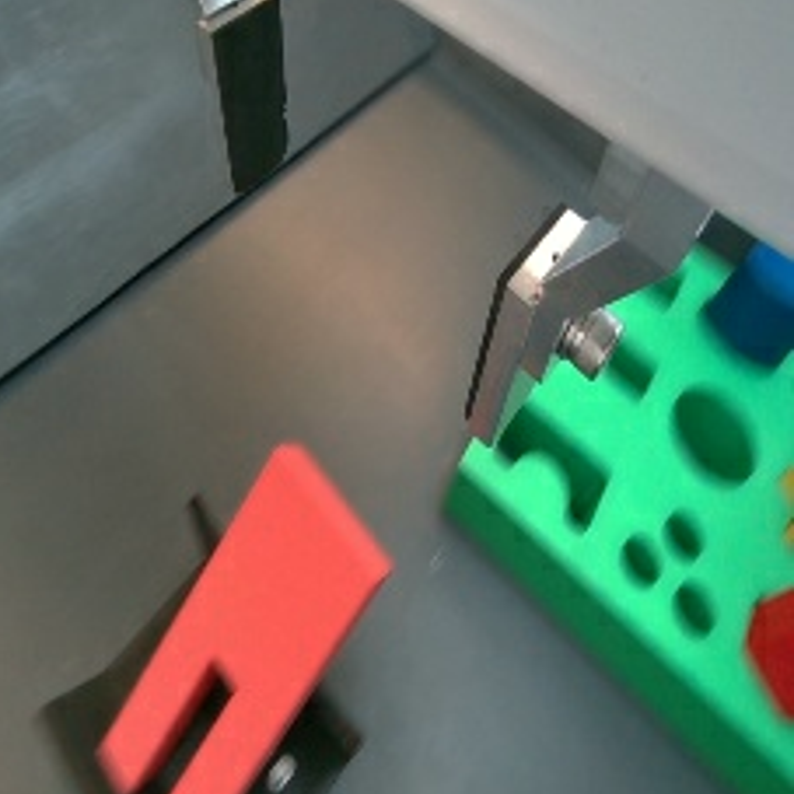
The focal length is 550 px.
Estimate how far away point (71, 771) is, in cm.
25.6
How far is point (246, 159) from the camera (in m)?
0.15
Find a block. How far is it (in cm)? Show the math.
Pixel: (295, 568)
Endpoints: (181, 606), (313, 685)
Size in the image = √((313 − 181)² + (685 − 606)²) = 154 px
True size ≈ 7.0 cm
Depth = focal length × true size / size in the image = 550 × 7.0 / 154 = 25.0 cm
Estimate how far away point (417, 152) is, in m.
0.50
